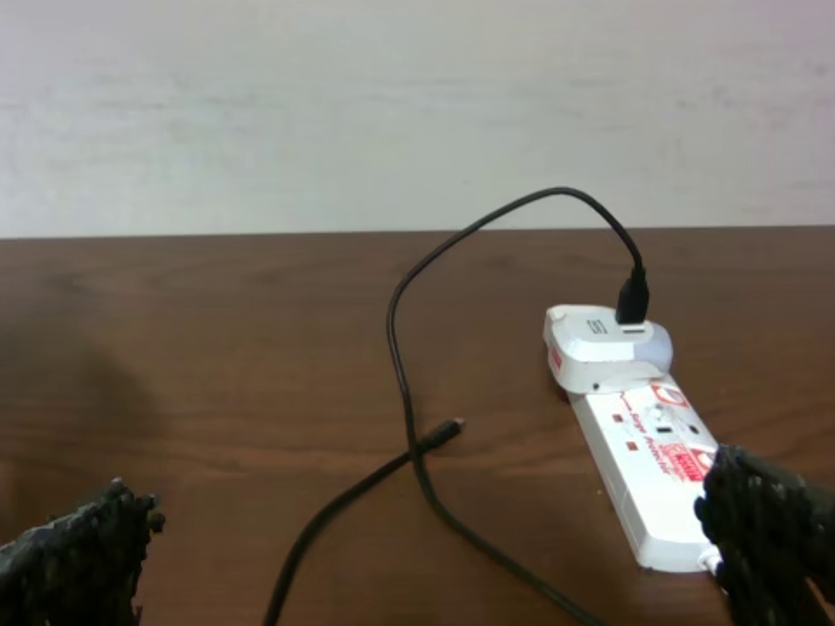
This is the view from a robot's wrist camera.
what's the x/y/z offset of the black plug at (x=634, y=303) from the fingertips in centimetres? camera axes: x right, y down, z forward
14.0, -3.9, 24.3

